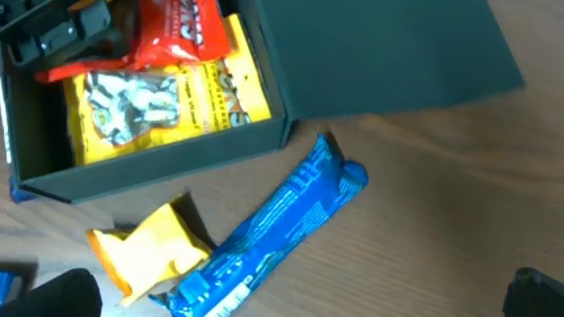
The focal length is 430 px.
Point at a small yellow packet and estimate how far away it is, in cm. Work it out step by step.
Location: (147, 256)
Opposite edges: (105, 270), (186, 226)
Apparent size = √((186 - 105)² + (270 - 226)²) = 92 px
Real size ≈ 6.6 cm
Depth = focal length × real size / apparent size = 430 × 6.6 / 92 = 30.8 cm
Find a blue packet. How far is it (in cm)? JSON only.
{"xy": [324, 182], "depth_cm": 31.6}
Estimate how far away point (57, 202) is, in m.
0.339
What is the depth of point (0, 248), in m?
0.326
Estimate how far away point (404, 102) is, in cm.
37.7
